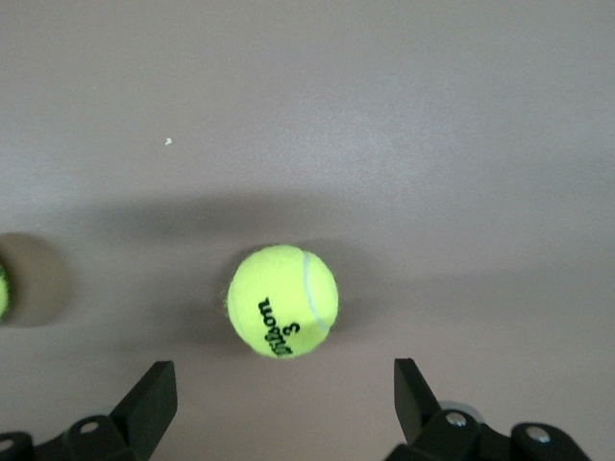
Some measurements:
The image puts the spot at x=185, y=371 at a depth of 26.7 centimeters.
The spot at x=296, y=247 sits 25.6 centimeters from the camera.
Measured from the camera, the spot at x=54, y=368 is 26.4 centimeters away.
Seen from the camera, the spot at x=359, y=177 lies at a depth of 25.1 centimeters.
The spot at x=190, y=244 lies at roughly 25.5 centimeters from the camera.
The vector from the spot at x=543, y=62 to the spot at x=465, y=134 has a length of 6.8 centimeters.
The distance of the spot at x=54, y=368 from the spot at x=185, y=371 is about 9.4 centimeters.
